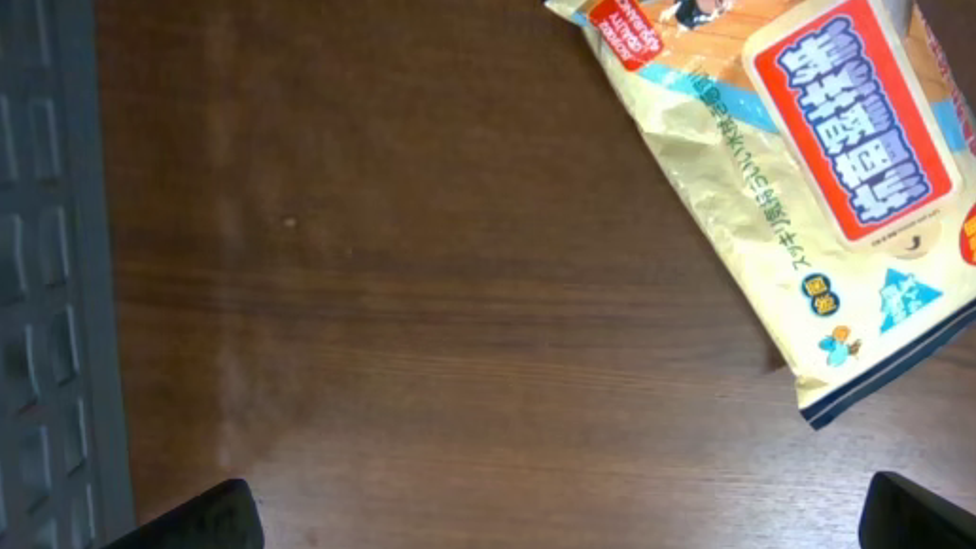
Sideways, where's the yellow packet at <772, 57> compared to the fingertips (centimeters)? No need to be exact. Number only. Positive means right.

8

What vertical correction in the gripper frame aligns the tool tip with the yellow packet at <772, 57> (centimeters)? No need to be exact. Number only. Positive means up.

5

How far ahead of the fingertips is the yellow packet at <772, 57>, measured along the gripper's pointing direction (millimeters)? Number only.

178

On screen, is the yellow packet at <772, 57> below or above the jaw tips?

above

